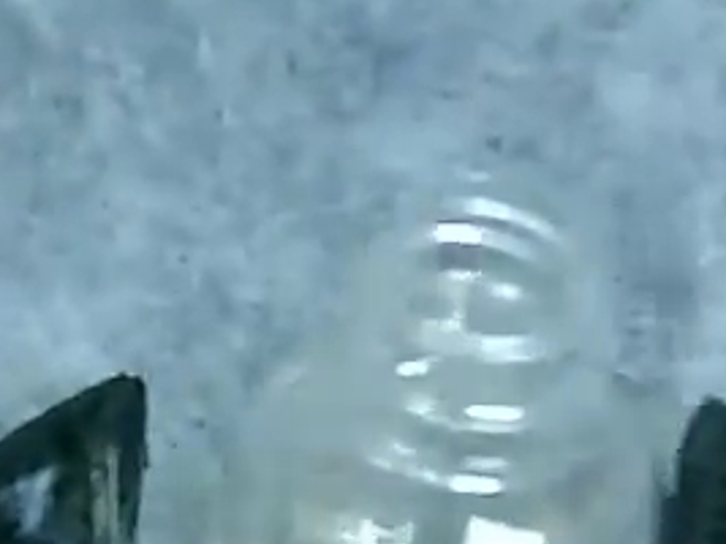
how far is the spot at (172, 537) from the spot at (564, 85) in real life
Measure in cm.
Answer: Around 6.9 cm.
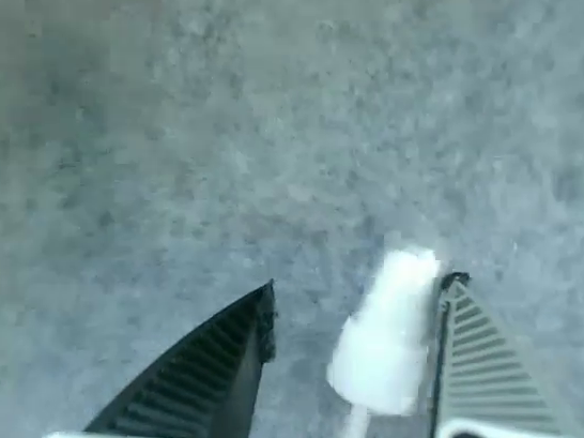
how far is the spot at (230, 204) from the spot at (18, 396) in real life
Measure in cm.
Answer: Around 11.8 cm.
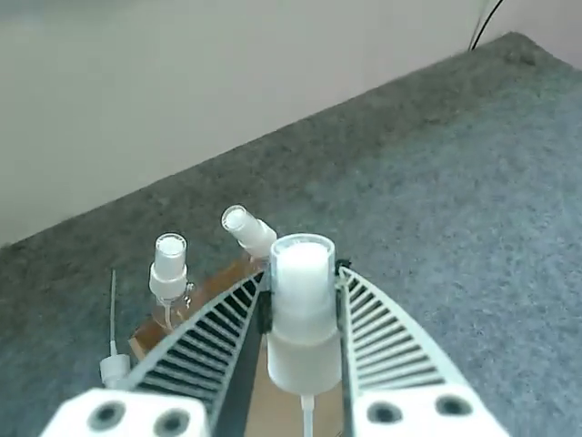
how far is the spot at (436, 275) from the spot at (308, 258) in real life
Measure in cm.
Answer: Around 28.7 cm.
